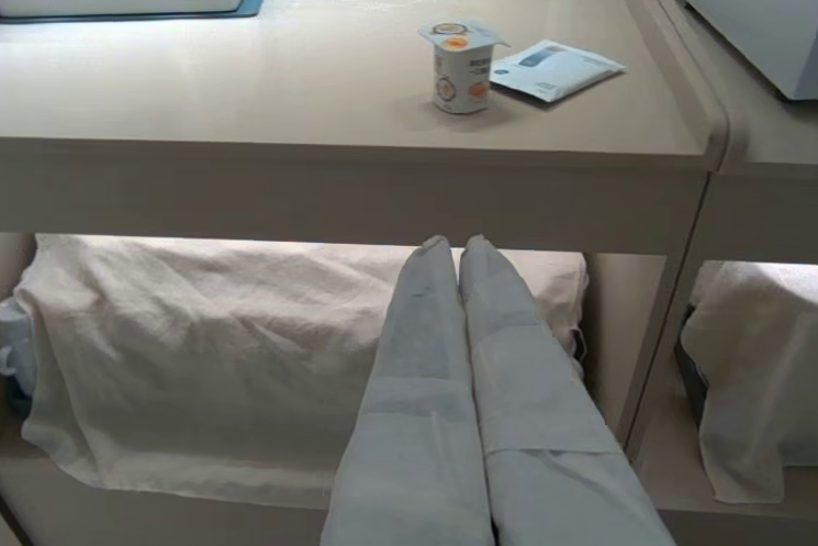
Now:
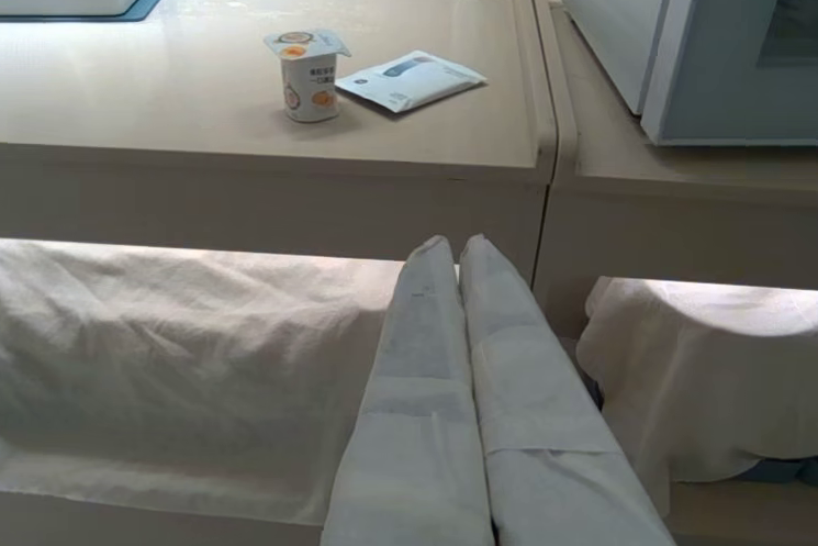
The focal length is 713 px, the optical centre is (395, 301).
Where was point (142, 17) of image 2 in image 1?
[253, 12]
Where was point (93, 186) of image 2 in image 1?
[249, 182]
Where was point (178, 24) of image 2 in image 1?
[289, 19]
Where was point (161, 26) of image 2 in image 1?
[273, 22]
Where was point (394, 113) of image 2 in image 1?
[546, 103]
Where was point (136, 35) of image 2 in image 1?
[246, 31]
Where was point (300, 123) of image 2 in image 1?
[453, 115]
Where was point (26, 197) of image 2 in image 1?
[179, 194]
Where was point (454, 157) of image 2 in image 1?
[618, 145]
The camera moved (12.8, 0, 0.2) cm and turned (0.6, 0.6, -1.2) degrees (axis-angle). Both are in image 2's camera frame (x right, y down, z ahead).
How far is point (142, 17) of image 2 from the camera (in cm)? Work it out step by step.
Match in image 1: (253, 12)
Lens distortion: small
Without the rotation = (253, 12) rotated by (-0.6, -0.6, 1.2) degrees = (252, 17)
Disparity in x = 252 − 142 = 110 px
Pixels from centre = 252 − 395 = -143 px
Depth = (focal length × move right − pixels from centre × move ahead) ÷ disparity = (713 × 12.8 − (-143) × 0.2) ÷ 110 = (9126.4 − (-28.6)) ÷ 110 = 9155 ÷ 110 = 83.2 cm
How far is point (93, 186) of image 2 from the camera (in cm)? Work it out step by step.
Match in image 1: (249, 182)
Lens distortion: small
Without the rotation = (249, 182) rotated by (-0.6, -0.6, 1.2) degrees = (244, 186)
Disparity in x = 244 − 93 = 151 px
Pixels from centre = 244 − 395 = -151 px
Depth = (focal length × move right − pixels from centre × move ahead) ÷ disparity = (713 × 12.8 − (-151) × 0.2) ÷ 151 = (9126.4 − (-30.2)) ÷ 151 = 9156.6 ÷ 151 = 60.6 cm
